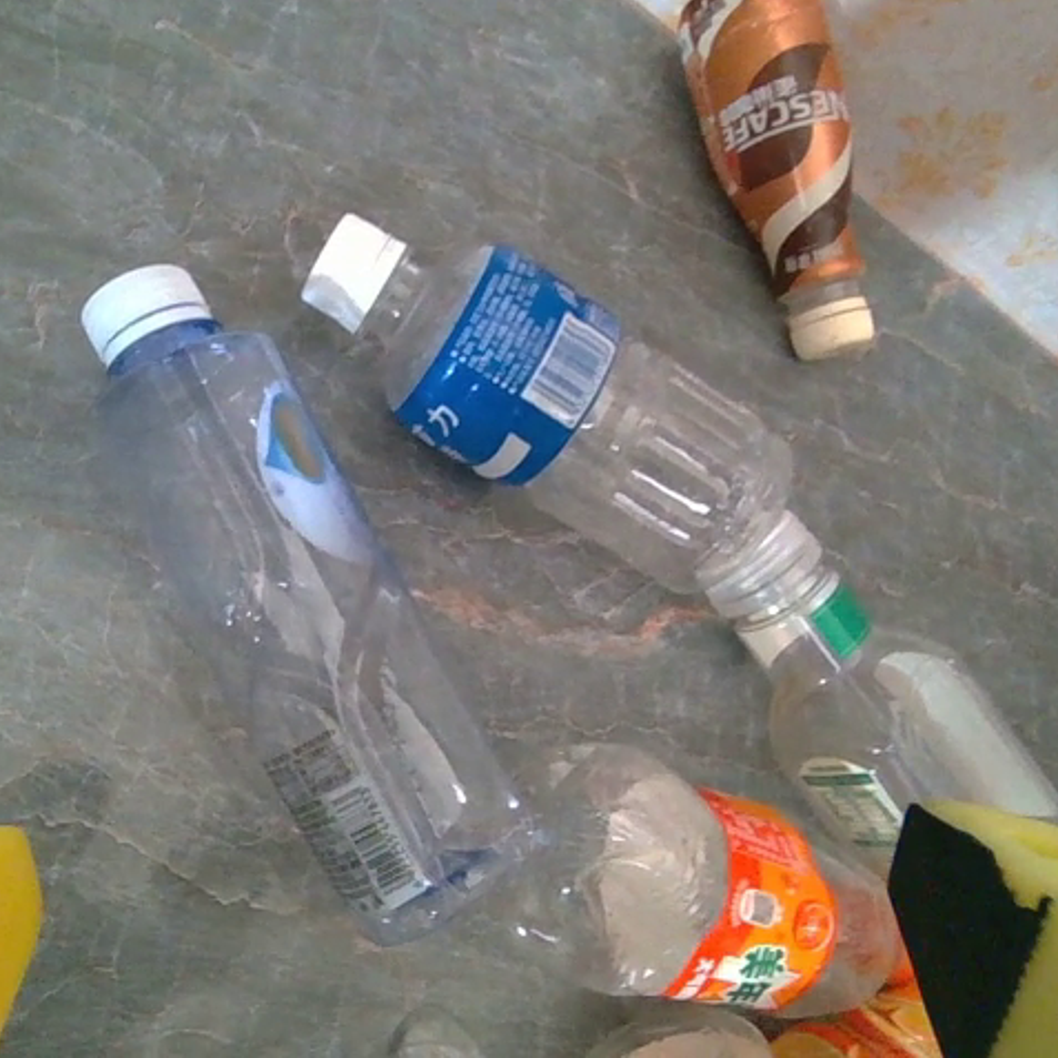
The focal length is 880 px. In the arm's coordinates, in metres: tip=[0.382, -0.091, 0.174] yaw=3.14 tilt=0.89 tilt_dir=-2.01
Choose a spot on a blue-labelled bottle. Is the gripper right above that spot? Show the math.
Blue-labelled bottle: pixel (551, 404)
Going straight down, the gripper lands at: (193, 836)
Gap right in the image ≈ 0.080 m
Gap up in the image ≈ 0.116 m
Image right, in the arm's axes = (cos(yaw), sin(yaw)) = (cos(3.14), sin(3.14)) = (-1.000, 0.002)
Image up, in the arm's axes = (-sin(yaw), cos(yaw)) = (-0.002, -1.000)
Move = gap right · image right + gap up · image up = 0.080 · (-1.000, 0.002) + 0.116 · (-0.002, -1.000) = (-0.080, -0.116) m
Goal = tip + move = (0.382, -0.091) + (-0.080, -0.116) = (0.302, -0.207) m
Distance to move = √((-0.080)² + (-0.116)²) = 0.141 m
Lined up (within 0.02 m)? 0.141 ≥ 0.02, so no
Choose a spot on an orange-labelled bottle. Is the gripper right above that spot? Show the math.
Orange-labelled bottle: pixel (706, 881)
Going straight down, the gripper lands at: (193, 836)
Gap right in the image ≈ 0.121 m
Gap up in the image ≈ -0.012 m
Image right, in the arm's axes = (cos(yaw), sin(yaw)) = (cos(3.14), sin(3.14)) = (-1.000, 0.002)
Image up, in the arm's axes = (-sin(yaw), cos(yaw)) = (-0.002, -1.000)
Move = gap right · image right + gap up · image up = 0.121 · (-1.000, 0.002) + (-0.012) · (-0.002, -1.000) = (-0.121, 0.012) m
Goal = tip + move = (0.382, -0.091) + (-0.121, 0.012) = (0.261, -0.079) m
Distance to move = √((-0.121)² + 0.012²) = 0.122 m
Lined up (within 0.02 m)? 0.122 ≥ 0.02, so no
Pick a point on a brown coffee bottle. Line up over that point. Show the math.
Brown coffee bottle: pixel (777, 149)
Going straight down, the gripper lands at: (193, 836)
Gap right in the image ≈ 0.205 m
Gap up in the image ≈ 0.264 m
Image right, in the arm's axes = (cos(yaw), sin(yaw)) = (cos(3.14), sin(3.14)) = (-1.000, 0.002)
Image up, in the arm's axes = (-sin(yaw), cos(yaw)) = (-0.002, -1.000)
Move = gap right · image right + gap up · image up = 0.205 · (-1.000, 0.002) + 0.264 · (-0.002, -1.000) = (-0.206, -0.264) m
Goal = tip + move = (0.382, -0.091) + (-0.206, -0.264) = (0.176, -0.355) m
Distance to move = √((-0.206)² + (-0.264)²) = 0.335 m
Lined up before the move (within 0.02 m)? 0.335 ≥ 0.02, so no
